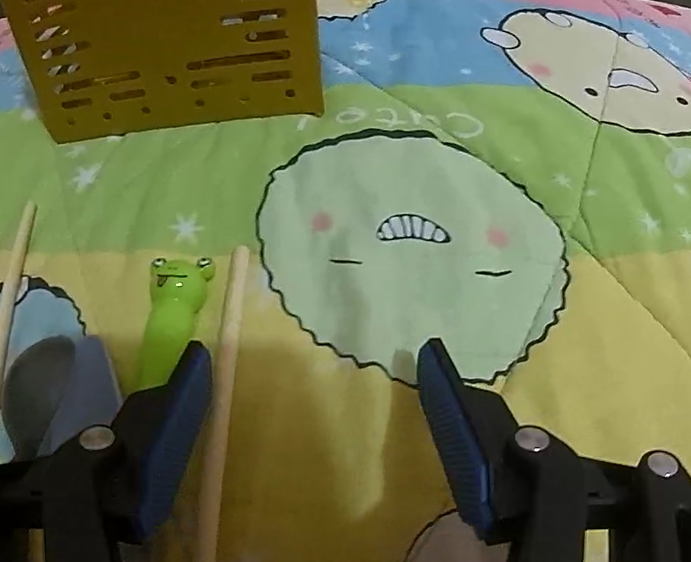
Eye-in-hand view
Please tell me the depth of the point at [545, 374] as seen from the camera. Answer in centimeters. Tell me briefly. The point at [545, 374] lies at roughly 13.3 cm from the camera.
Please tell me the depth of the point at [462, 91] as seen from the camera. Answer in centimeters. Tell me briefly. The point at [462, 91] lies at roughly 22.1 cm from the camera.
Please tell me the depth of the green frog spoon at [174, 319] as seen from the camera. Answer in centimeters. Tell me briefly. The green frog spoon at [174, 319] lies at roughly 13.8 cm from the camera.
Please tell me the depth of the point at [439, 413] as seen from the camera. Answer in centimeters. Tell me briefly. The point at [439, 413] lies at roughly 9.9 cm from the camera.
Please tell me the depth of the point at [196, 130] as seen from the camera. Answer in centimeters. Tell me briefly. The point at [196, 130] lies at roughly 21.1 cm from the camera.
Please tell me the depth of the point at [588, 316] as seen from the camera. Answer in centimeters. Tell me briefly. The point at [588, 316] lies at roughly 14.3 cm from the camera.
